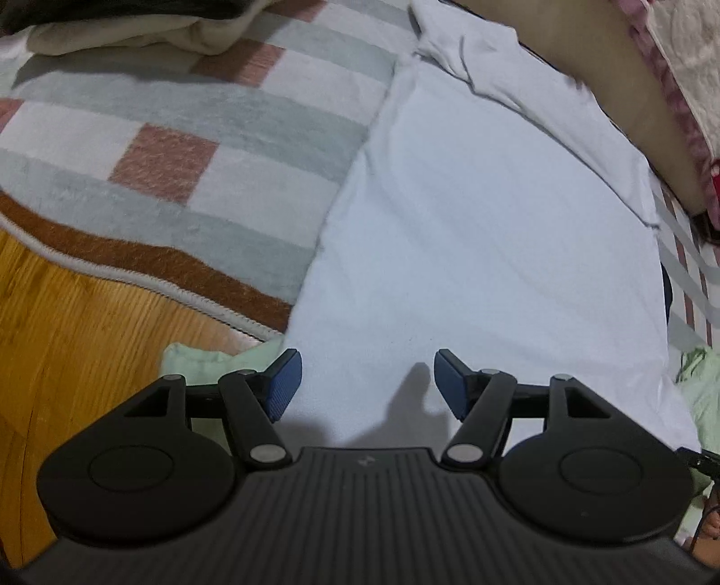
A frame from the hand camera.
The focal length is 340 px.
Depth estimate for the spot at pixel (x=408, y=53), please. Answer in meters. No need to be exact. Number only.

0.31

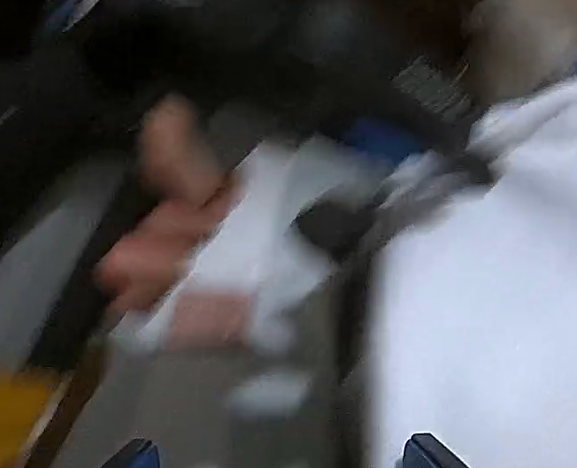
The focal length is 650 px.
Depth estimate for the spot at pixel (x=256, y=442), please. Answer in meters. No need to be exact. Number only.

0.35

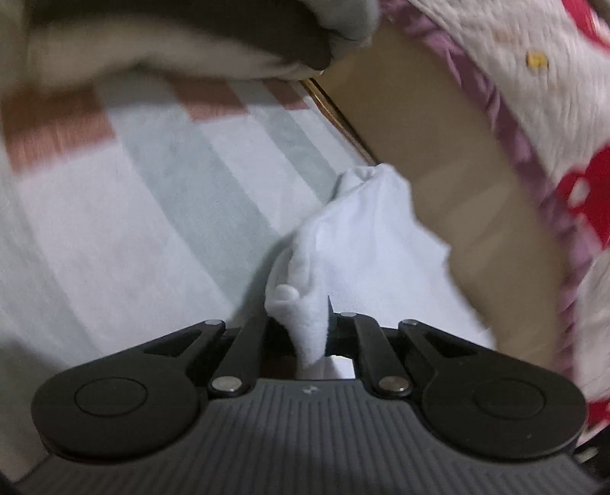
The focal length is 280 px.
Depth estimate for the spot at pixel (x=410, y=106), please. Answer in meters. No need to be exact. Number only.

0.37

